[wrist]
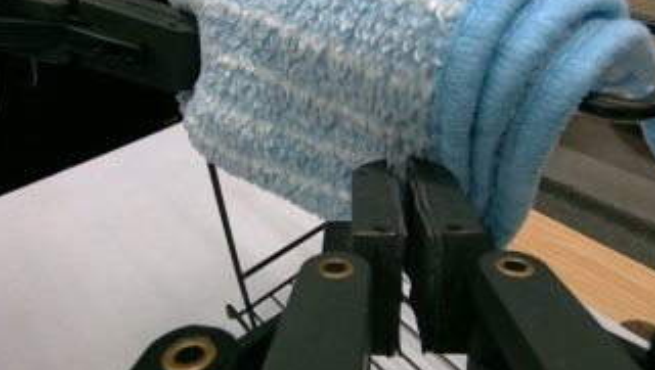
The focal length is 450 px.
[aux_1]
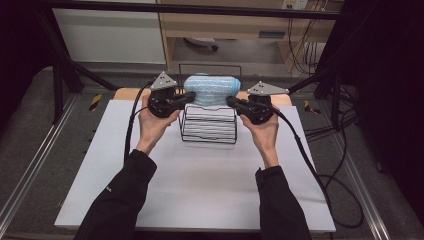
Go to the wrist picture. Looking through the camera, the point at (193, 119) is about 0.158m away.
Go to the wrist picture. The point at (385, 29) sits 0.111m from the camera.
